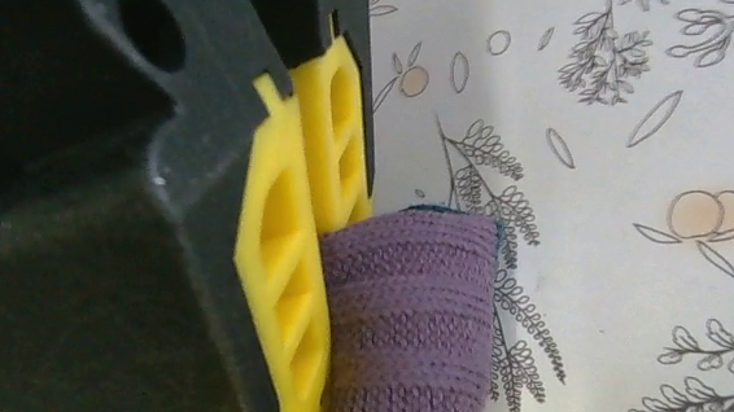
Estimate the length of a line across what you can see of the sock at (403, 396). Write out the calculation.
Real span: about 2.6 cm
Opposite edges: (330, 396), (487, 397)
Span in the image = sqrt((487 - 330)^2 + (397 - 396)^2) = 157 px
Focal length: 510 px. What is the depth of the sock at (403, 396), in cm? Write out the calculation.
Distance from the camera = focal length * real span / span in the image = 510 * 2.6 / 157 = 8.4 cm
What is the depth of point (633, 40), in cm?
10.7
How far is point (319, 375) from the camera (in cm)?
7.3
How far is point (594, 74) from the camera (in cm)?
11.0
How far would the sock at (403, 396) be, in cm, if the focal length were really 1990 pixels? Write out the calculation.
Distance from the camera = focal length * real span / span in the image = 1990 * 2.6 / 157 = 33.0 cm
